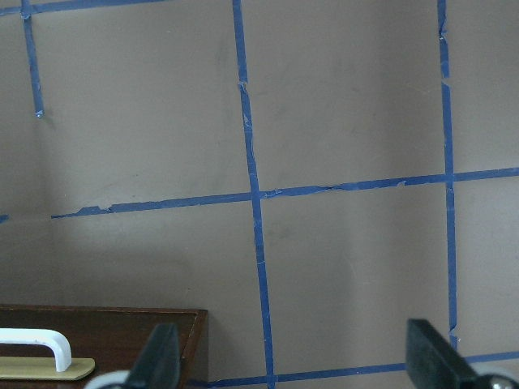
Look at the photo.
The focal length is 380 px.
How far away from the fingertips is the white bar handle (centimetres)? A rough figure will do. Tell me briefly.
Looks like 25 centimetres.
